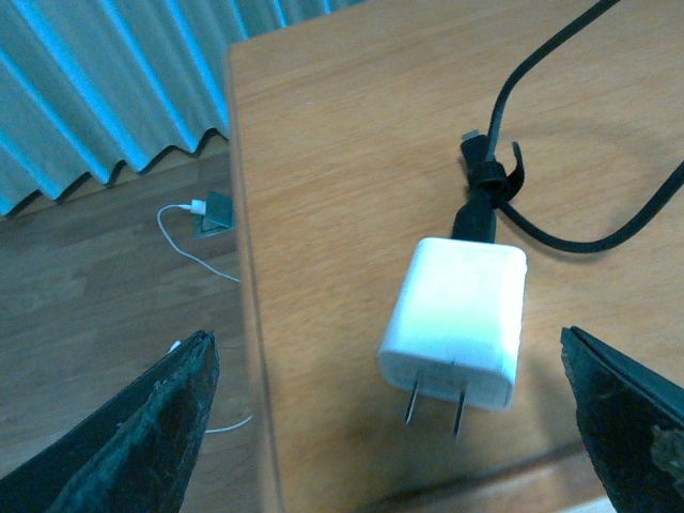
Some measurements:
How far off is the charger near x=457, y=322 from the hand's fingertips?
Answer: 33 mm
